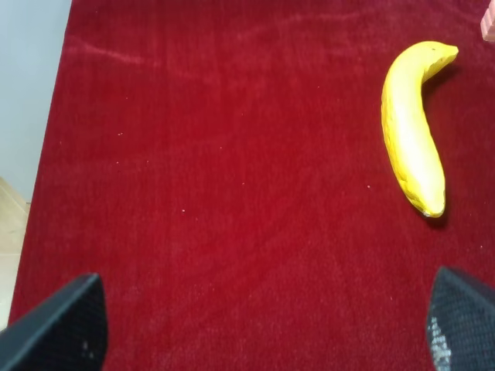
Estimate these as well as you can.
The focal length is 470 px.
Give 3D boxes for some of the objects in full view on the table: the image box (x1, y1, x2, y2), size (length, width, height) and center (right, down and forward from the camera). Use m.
1. yellow banana: [381, 41, 458, 217]; [0.180, 0.061, 0.040]; [0.147, -0.054, 0.423] m

